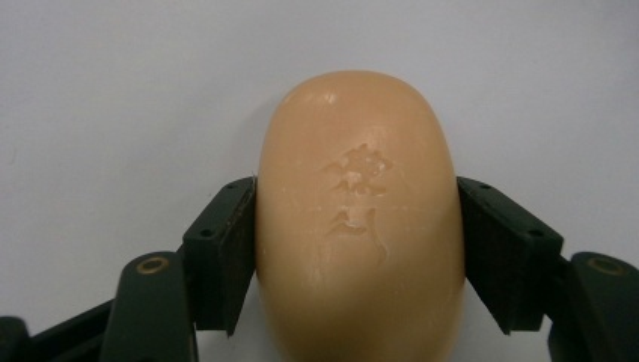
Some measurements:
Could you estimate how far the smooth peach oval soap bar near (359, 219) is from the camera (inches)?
2.9
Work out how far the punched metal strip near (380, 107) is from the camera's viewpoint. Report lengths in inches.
punched metal strip not found
